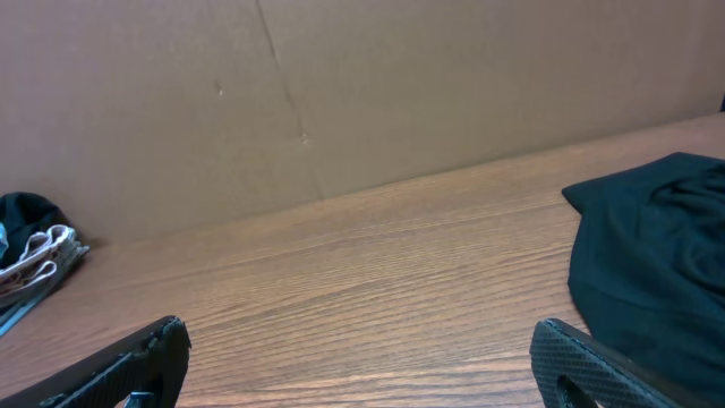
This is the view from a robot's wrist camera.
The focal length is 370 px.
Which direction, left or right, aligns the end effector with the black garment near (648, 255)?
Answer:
It's right for the black garment near (648, 255).
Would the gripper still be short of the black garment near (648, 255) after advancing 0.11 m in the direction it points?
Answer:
Yes.
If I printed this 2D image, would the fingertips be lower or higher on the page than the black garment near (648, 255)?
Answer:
In the 2D image, the fingertips appear lower than the black garment near (648, 255).
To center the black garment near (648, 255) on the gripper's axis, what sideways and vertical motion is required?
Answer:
It's 0.247 m right and 0.099 m down.
